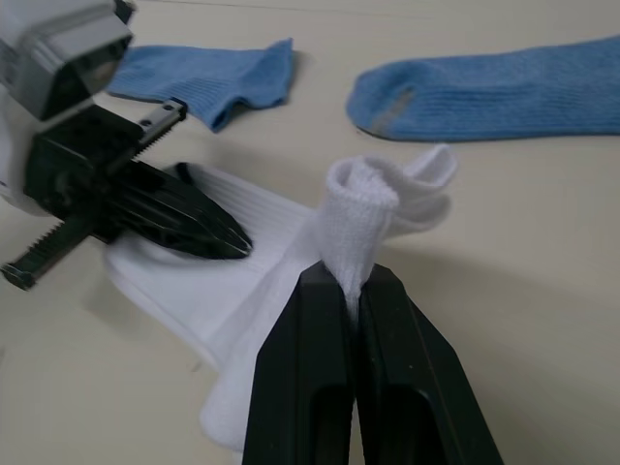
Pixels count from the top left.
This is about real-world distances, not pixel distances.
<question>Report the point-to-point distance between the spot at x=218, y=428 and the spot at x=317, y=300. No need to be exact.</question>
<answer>51 mm</answer>
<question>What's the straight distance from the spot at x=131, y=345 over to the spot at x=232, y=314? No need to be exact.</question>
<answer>55 mm</answer>
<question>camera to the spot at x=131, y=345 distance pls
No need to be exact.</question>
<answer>175 mm</answer>
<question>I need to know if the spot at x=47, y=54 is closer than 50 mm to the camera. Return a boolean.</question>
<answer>False</answer>
